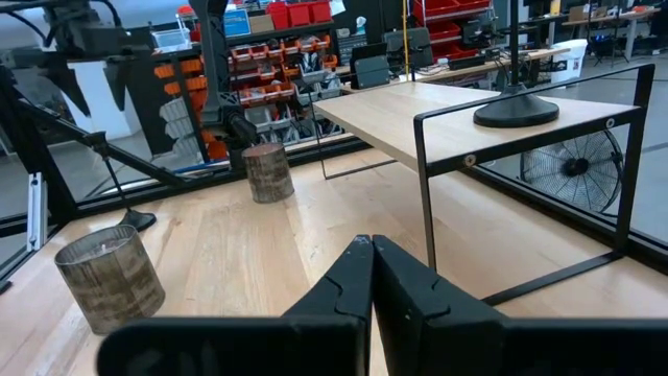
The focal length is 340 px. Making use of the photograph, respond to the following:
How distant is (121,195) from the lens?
65.5cm

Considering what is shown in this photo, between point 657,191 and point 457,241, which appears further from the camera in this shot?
point 657,191

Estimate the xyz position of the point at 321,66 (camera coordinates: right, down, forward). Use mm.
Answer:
(-99, -842, 2299)

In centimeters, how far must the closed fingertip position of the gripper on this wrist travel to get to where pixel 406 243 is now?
31.7

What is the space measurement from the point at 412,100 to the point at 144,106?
3908mm

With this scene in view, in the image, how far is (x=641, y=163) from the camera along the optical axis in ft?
7.405

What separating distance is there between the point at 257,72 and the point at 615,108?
2268 mm

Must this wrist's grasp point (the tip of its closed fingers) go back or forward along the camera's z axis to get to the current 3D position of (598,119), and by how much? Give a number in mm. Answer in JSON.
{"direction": "forward", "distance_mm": 159}

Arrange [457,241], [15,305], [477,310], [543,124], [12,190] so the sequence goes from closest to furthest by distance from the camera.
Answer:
[477,310], [543,124], [457,241], [15,305], [12,190]

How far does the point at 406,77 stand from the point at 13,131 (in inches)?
87.42

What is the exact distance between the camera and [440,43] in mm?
4767

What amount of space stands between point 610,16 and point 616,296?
6213 mm

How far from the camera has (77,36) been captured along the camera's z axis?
45.6 cm

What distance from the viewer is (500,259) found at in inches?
13.99

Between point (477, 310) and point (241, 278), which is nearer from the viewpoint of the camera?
point (477, 310)

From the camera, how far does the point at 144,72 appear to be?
3.487 metres

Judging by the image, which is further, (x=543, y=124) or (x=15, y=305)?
(x=15, y=305)

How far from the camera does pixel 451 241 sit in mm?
400

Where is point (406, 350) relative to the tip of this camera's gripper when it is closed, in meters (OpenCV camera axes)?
(0.003, 0.013, -0.043)

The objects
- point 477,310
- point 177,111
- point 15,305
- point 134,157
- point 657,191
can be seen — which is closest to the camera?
point 477,310

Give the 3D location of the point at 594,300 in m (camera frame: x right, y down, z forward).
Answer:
(0.222, 0.096, 0.285)

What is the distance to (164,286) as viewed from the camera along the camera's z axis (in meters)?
0.412

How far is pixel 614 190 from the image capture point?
1691mm

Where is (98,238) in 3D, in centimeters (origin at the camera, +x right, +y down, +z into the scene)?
(-26.4, 5.5, 36.9)

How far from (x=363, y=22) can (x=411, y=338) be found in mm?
5175

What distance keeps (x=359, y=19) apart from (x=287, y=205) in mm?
4730

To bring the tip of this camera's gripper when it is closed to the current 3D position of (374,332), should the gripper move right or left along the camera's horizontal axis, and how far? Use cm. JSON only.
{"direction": "right", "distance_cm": 2.3}
